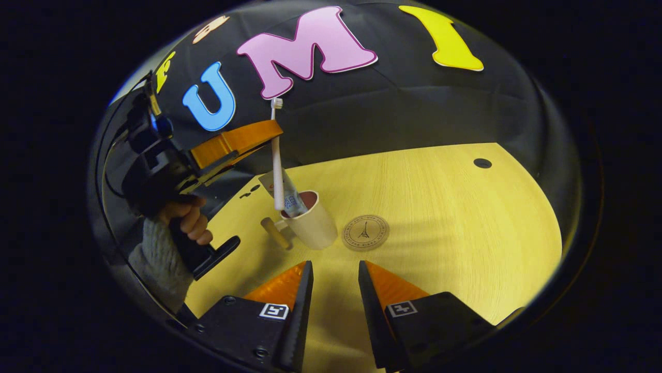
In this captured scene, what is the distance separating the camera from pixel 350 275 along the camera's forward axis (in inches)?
8.75

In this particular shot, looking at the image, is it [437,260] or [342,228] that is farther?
[342,228]

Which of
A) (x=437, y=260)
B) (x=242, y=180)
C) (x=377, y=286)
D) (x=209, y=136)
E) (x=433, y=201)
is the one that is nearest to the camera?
(x=377, y=286)

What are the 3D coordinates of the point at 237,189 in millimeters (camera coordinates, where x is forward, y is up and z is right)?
(866, 12, -552)

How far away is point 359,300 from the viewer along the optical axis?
181 millimetres

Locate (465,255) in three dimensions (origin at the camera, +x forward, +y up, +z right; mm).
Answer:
(164, -105, 193)

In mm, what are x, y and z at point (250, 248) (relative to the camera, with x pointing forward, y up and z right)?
(360, -164, -203)

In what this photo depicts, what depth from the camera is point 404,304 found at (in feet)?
0.217

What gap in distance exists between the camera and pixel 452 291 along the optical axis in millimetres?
131

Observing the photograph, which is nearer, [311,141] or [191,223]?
[191,223]

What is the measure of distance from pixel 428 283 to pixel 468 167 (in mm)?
329

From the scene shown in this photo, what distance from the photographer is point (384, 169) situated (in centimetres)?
44.4

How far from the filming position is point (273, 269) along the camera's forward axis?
28.3 centimetres

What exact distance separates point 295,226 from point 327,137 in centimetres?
36.7

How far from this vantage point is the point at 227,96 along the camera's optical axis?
1.345 feet

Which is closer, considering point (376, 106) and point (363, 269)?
point (363, 269)

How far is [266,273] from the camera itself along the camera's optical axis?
0.277 m

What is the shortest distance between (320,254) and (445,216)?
236 mm

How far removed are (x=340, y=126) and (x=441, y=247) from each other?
1.464 feet

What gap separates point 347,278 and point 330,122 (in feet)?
1.510

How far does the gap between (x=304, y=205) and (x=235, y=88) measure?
51.2cm

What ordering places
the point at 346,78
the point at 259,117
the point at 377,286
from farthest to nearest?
the point at 259,117 > the point at 346,78 > the point at 377,286

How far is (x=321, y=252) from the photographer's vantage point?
0.285 m
